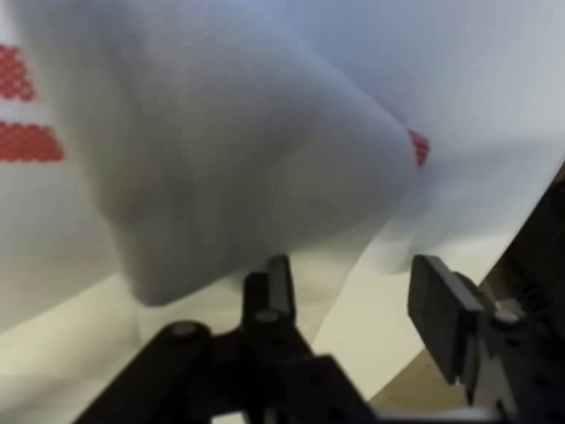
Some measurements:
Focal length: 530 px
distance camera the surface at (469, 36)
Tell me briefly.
12.0 cm or so.

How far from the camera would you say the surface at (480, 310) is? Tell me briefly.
The depth is 13.5 cm.

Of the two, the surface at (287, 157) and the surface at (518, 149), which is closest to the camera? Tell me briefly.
That's the surface at (287, 157).

